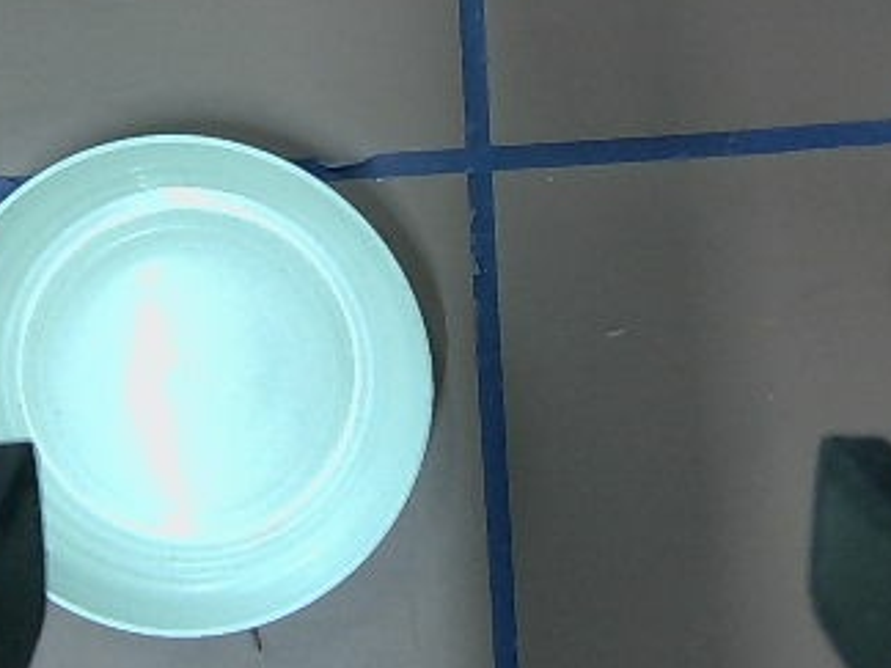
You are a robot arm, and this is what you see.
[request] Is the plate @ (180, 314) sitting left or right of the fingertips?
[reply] left
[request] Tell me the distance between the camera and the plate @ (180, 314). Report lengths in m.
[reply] 0.515 metres
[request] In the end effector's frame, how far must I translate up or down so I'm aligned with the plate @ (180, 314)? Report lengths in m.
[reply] 0.096 metres down
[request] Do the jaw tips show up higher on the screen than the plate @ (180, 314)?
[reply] no
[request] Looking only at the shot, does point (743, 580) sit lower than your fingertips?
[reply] yes
